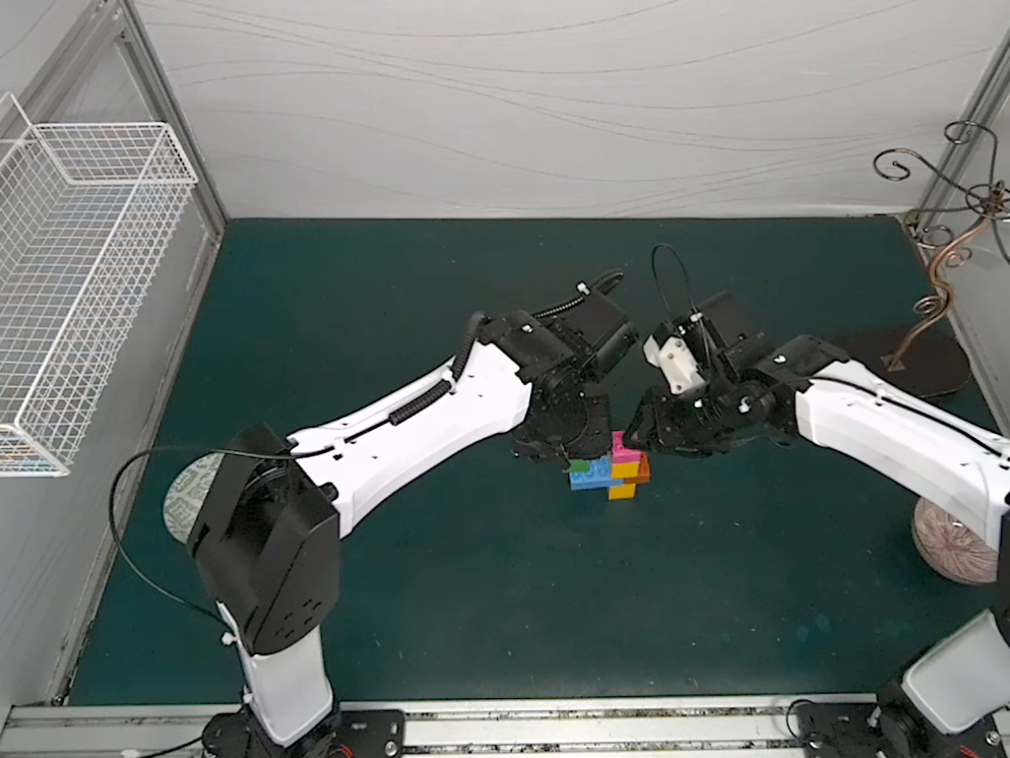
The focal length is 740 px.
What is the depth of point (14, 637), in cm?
78.3
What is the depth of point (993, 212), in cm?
80.9
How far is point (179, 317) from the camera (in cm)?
115.9
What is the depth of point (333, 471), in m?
0.48
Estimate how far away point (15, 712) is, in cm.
77.6
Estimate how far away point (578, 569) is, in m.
0.89
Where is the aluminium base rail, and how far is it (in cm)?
(64, 744), 78.3 cm
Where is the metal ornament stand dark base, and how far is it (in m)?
(927, 351), 1.019 m
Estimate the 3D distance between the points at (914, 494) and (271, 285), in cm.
94.6
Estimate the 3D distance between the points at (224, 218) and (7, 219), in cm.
51.2
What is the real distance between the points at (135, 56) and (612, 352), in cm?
77.7
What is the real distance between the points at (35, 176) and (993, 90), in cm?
121.4
